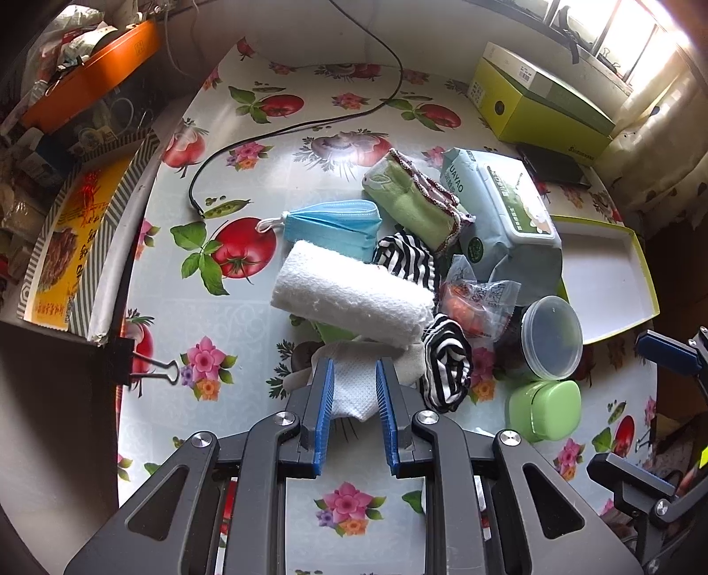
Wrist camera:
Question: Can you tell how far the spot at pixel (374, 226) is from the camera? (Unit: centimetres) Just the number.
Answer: 23.1

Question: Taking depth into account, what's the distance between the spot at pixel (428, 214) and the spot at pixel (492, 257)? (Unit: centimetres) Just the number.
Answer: 6.9

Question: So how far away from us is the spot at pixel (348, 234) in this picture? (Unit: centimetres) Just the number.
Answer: 23.0

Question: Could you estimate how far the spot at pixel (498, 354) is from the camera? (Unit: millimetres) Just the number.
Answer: 227

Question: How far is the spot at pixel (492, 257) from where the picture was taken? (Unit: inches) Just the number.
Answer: 8.3

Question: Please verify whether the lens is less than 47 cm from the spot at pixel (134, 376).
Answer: yes

